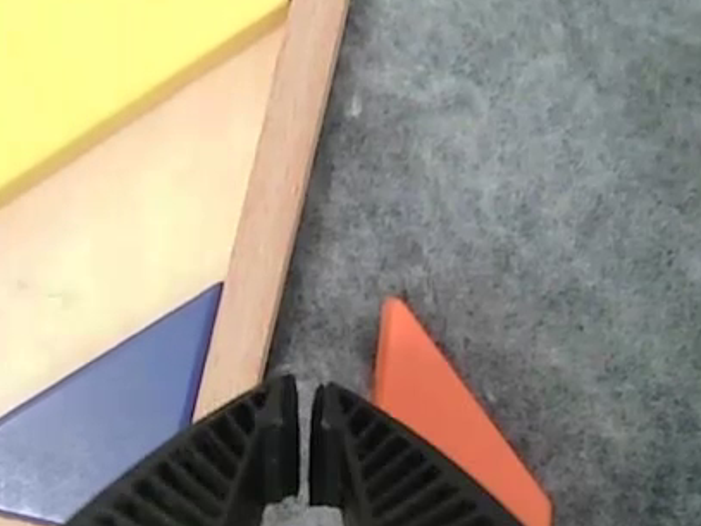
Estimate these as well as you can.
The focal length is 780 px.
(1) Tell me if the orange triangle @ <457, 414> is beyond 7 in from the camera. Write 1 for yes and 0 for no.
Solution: 0
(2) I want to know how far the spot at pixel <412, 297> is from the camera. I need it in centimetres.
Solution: 15.2
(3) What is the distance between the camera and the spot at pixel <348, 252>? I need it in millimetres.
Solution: 152
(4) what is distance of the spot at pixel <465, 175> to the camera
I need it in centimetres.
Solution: 15.3
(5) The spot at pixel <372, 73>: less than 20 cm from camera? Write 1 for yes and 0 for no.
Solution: 1
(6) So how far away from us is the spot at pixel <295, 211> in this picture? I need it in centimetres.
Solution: 14.4
